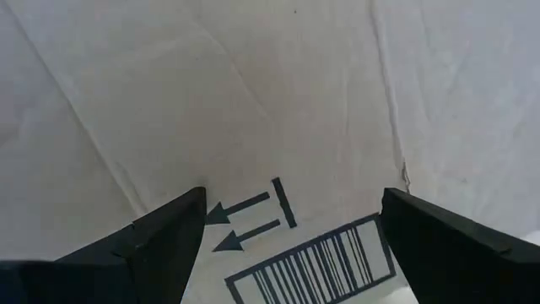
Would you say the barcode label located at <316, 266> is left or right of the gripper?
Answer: Right, no doubt.
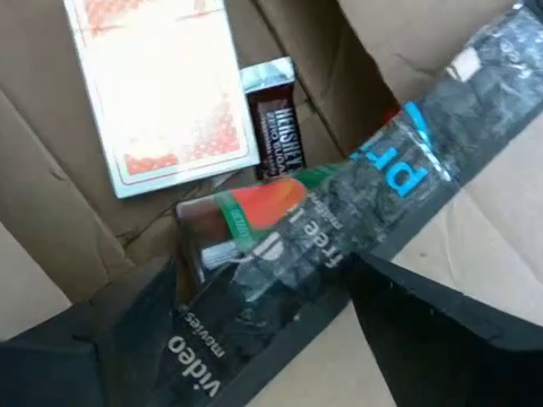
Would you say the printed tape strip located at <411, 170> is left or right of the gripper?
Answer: Right, no doubt.
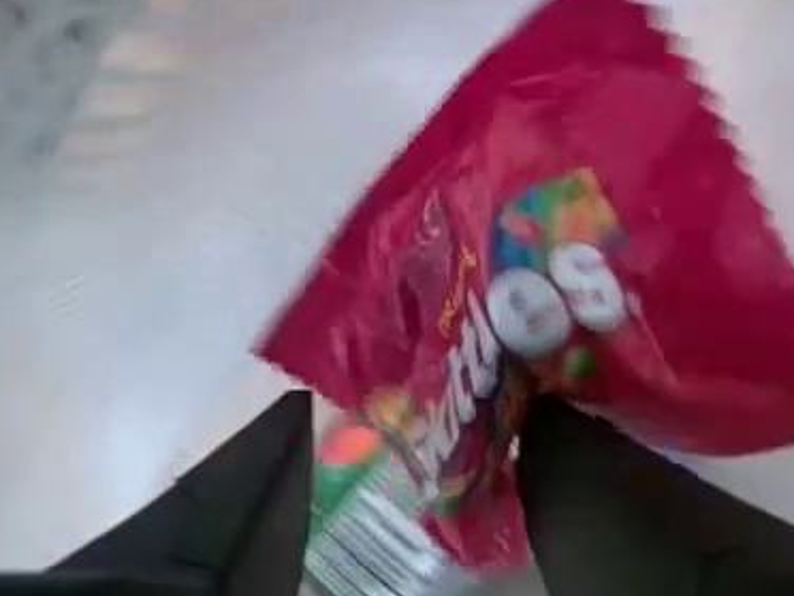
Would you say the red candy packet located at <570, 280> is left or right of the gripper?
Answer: Right, no doubt.
